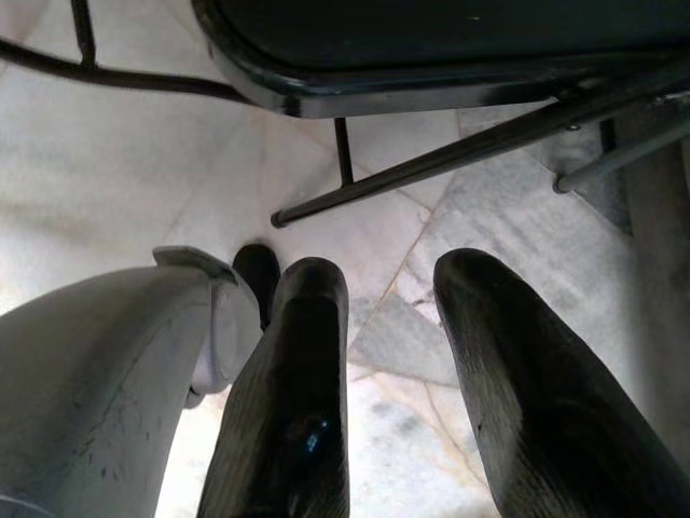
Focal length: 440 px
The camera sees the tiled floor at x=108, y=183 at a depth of 62.2 cm.
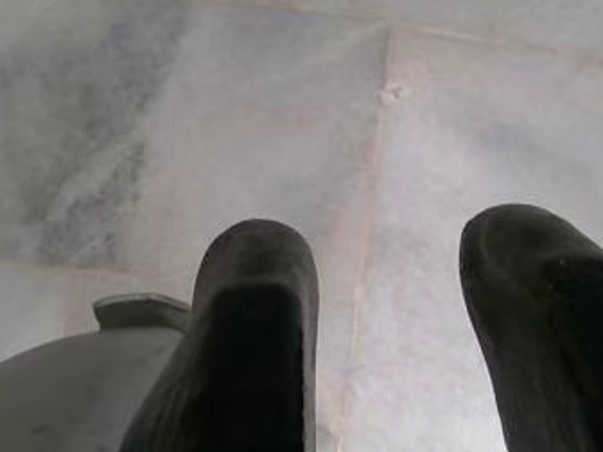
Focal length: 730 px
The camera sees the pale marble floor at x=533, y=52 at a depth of 64.3 cm.
